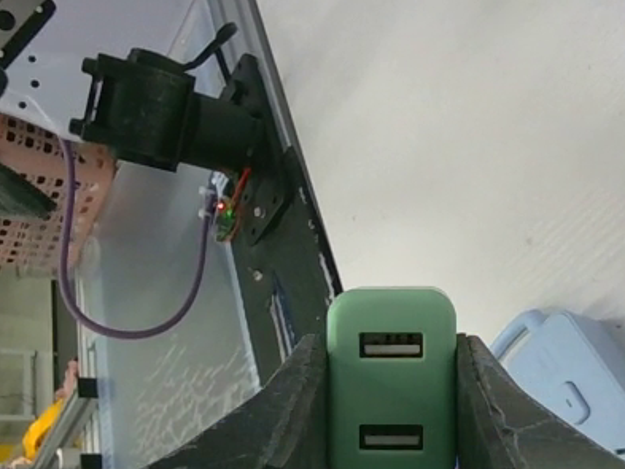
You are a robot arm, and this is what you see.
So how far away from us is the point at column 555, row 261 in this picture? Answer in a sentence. From where the picture was taken, the point at column 555, row 261 is about 328 mm away.
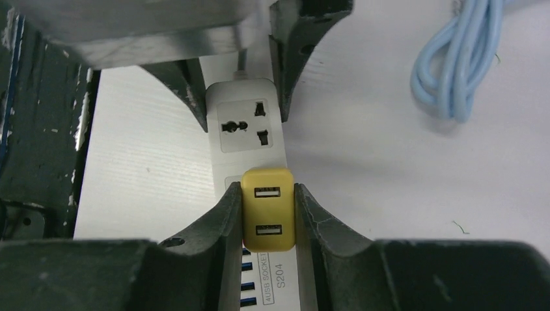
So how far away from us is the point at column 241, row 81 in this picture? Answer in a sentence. From where the picture was taken, the point at column 241, row 81 is about 191 mm away.
